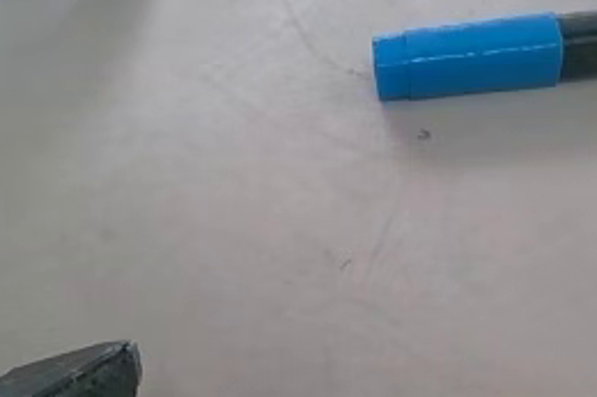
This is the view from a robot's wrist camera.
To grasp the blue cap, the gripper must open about 12 mm.
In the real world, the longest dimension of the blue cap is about 32 mm.
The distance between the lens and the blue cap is 155 mm.
